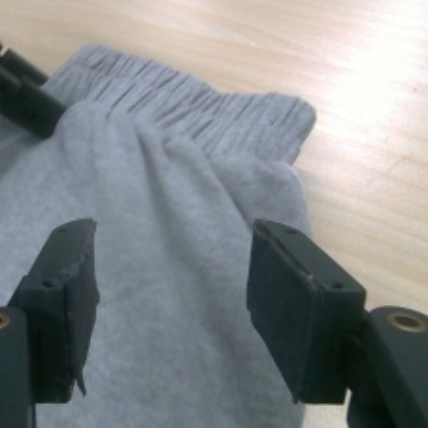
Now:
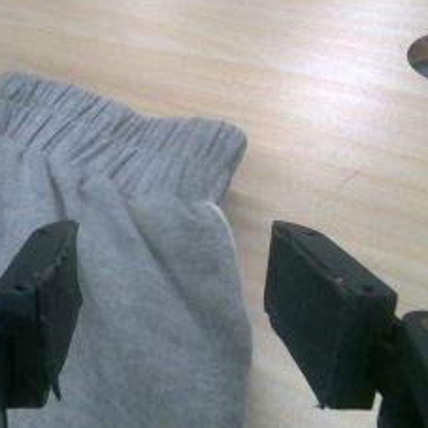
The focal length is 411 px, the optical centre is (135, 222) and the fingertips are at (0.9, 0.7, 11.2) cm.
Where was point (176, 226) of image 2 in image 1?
[256, 180]
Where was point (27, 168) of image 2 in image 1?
[114, 127]
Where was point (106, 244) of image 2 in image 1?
[191, 192]
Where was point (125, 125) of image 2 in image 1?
[202, 97]
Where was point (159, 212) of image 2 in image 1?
[240, 168]
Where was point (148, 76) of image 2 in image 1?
[211, 61]
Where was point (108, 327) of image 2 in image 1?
[191, 260]
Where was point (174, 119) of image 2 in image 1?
[249, 94]
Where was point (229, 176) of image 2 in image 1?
[299, 145]
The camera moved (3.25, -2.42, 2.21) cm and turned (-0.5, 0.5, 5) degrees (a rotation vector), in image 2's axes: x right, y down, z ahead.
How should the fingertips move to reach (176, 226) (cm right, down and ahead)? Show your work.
Match in image 1: (256, 180)
Lens distortion: small
Corrected for the turn = (256, 180) rotated by (0.5, -0.5, -5) degrees = (248, 166)
Disparity in x = 248 - 176 = 72 px
Pixels from centre = 248 - 135 = 113 px
Depth = (focal length · move right - pixels from centre · move ahead) / disparity = (411 · 3.25 - 113 · 2.21) / 72 = (1335.75 - 249.73) / 72 = 1086.02 / 72 = 15.1 cm
Right of the camera = (x - centre x) · depth / focal length = (176 - 135) · 15.1 / 411 = 1.5 cm
Down from the camera = (y - centre y) · depth / focal length = (226 - 222) · 15.1 / 411 = 0.1 cm
Offset = (right, down, depth) - fingertips = (1.5, 0.1, 15.1) - (0.9, 0.7, 11.2) = (0.6, -0.6, 3.9) cm
Would the fingertips close on that exact spot? no
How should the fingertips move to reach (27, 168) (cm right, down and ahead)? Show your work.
Match in image 1: (114, 127)
Lens distortion: small
Corrected for the turn = (114, 127) rotated by (0.5, -0.5, -5) degrees = (102, 126)
Disparity in x = 102 - 27 = 75 px
Pixels from centre = 102 - 135 = -33 px
Depth = (focal length · move right - pixels from centre · move ahead) / disparity = (411 · 3.25 - (-33) · 2.21) / 75 = (1335.75 - (-72.93)) / 75 = 1408.68 / 75 = 18.8 cm
Right of the camera = (x - centre x) · depth / focal length = (27 - 135) · 18.8 / 411 = -4.9 cm
Down from the camera = (y - centre y) · depth / focal length = (168 - 222) · 18.8 / 411 = -2.5 cm
Offset = (right, down, depth) - fingertips = (-4.9, -2.5, 18.8) - (0.9, 0.7, 11.2) = (-5.8, -3.2, 7.6) cm
Would the fingertips close on that exact spot? no
